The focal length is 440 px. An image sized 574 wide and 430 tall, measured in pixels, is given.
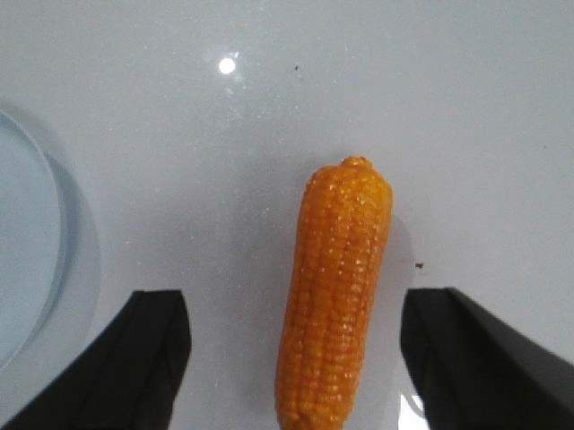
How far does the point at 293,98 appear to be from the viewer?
0.261 metres

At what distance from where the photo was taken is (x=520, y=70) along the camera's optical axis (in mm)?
247

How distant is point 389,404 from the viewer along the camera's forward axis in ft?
0.742

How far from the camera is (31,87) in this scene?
0.285 metres

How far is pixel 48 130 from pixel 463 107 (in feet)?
0.815

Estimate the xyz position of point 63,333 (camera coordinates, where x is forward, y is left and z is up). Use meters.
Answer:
(0.254, 0.126, -0.074)

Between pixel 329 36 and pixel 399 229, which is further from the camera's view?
pixel 329 36

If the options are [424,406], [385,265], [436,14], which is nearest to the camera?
[424,406]

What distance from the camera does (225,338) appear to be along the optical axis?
0.242 meters

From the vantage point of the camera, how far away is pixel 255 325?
241 mm

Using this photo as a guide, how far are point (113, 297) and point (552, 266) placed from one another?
0.237 metres

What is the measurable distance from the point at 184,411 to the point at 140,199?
12.1 centimetres

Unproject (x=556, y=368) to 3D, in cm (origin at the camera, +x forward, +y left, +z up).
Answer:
(7.4, -4.5, -2.7)

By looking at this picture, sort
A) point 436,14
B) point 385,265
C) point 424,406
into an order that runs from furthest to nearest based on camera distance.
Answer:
point 436,14 > point 385,265 > point 424,406

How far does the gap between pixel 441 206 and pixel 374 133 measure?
0.055 meters

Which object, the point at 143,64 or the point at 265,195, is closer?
the point at 265,195

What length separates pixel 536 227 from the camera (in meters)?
0.231

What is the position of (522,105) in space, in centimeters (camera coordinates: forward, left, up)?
(24.3, -13.0, 5.4)

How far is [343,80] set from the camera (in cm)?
25.9

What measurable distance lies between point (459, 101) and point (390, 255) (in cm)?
9.5

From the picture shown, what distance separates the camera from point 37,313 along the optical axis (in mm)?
255

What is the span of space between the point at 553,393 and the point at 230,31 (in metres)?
0.258

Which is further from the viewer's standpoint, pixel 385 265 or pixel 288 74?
pixel 288 74
